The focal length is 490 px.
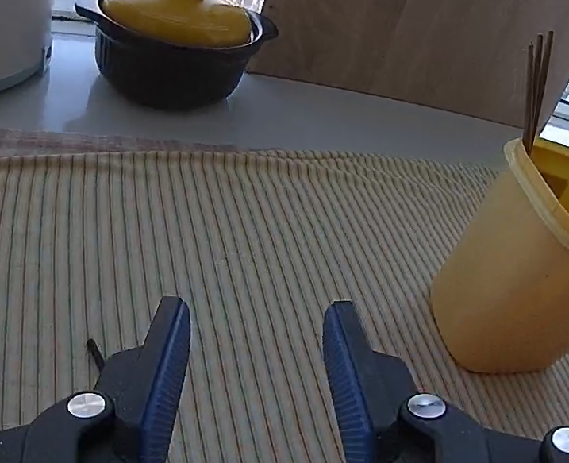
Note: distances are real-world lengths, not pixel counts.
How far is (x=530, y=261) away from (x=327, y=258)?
151mm

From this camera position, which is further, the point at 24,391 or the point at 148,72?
the point at 148,72

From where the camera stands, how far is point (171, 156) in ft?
1.242

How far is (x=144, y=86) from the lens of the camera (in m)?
0.413

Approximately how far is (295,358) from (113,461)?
226mm

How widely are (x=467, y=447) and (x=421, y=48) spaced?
1.975 feet

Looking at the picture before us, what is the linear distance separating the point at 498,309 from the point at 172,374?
0.250 metres

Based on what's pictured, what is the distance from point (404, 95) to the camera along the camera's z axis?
635 millimetres

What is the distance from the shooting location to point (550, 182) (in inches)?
13.14

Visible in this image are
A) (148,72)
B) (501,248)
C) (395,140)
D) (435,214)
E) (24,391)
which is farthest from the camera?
(395,140)

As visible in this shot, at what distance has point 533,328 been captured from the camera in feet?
0.929

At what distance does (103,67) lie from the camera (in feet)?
1.366

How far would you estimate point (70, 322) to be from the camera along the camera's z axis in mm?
254

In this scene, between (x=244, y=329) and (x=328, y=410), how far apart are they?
0.072m

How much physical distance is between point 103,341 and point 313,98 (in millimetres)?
393

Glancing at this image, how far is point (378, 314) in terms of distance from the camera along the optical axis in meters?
0.340

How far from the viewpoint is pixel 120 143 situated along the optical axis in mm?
376

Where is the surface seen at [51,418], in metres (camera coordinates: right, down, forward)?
(-0.040, 0.033, 0.074)

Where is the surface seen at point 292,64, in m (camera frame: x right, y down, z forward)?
(0.011, -0.197, 0.557)

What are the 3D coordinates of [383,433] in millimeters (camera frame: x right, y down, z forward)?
(17, 34, 77)

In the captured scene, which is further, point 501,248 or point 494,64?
point 494,64

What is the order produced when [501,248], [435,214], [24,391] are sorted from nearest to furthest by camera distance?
[24,391], [501,248], [435,214]

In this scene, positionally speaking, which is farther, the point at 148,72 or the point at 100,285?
the point at 148,72
